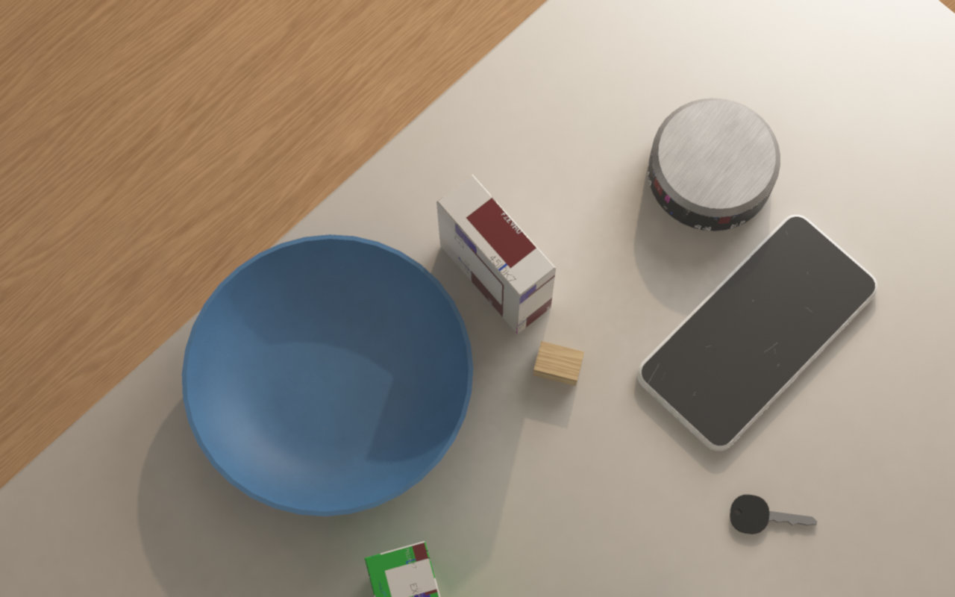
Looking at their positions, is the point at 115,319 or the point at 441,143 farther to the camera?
the point at 115,319

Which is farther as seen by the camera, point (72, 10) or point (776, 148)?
point (72, 10)

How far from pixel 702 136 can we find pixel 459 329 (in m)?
0.208

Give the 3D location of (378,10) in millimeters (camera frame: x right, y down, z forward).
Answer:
(-118, -345, 1838)

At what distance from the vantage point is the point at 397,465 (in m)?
0.964

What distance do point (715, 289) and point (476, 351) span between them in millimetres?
162

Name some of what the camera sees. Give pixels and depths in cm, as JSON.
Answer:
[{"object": "block", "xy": [558, 363], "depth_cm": 98.6}, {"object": "phone", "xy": [756, 332], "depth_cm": 99.8}]

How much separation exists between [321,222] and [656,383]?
0.249 meters

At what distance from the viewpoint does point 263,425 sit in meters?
0.984

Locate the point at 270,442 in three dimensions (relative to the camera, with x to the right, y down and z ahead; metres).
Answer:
(-0.132, 0.092, 0.979)

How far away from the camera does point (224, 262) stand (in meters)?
1.740

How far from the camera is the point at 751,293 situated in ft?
3.301

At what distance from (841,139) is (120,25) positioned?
1058mm

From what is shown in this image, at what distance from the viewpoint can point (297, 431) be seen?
98.4 cm

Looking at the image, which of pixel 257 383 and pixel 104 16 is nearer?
pixel 257 383

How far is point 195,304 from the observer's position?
1.724 m

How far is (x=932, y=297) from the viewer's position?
3.324 ft

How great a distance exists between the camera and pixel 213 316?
3.220 ft
